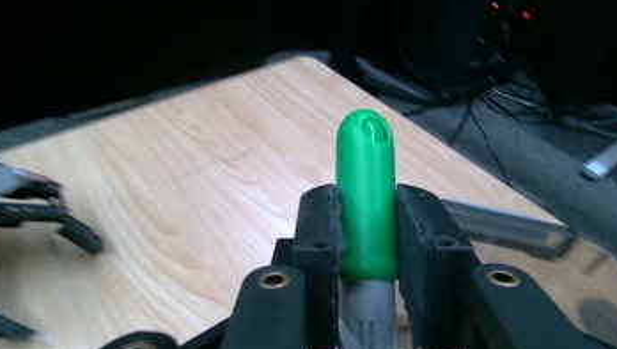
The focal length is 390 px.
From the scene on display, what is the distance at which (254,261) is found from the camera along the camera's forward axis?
0.367 m

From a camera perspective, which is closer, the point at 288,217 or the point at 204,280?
the point at 204,280

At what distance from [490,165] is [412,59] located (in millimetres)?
561

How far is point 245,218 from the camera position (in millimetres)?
404

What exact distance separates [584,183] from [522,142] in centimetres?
28.7

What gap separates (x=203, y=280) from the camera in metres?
0.351

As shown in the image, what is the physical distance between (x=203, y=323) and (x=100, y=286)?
0.100 meters

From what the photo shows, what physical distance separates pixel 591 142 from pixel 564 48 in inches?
16.62

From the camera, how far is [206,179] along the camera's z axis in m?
0.442

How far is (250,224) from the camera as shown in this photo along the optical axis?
0.399 meters

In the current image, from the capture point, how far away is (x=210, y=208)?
1.353 ft

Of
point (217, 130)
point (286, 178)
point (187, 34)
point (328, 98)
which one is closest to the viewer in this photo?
point (286, 178)

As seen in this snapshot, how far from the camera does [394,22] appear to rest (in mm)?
1579

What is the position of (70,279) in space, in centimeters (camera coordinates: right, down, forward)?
(-20.9, 9.2, 34.8)

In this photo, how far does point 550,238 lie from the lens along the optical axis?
246 millimetres

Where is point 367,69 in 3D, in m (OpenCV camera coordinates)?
(0.280, -0.488, 1.807)

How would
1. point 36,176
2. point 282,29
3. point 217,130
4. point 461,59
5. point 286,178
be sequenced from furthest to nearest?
point 461,59 > point 282,29 > point 217,130 > point 286,178 > point 36,176

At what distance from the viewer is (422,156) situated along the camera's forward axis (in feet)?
1.600

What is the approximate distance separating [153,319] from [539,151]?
1648mm

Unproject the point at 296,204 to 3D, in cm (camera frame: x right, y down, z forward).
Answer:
(-1.2, 3.3, 42.1)

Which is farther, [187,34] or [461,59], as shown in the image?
[461,59]

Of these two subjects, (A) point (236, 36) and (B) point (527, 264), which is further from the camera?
(A) point (236, 36)

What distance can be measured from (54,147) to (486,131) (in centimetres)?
157.6
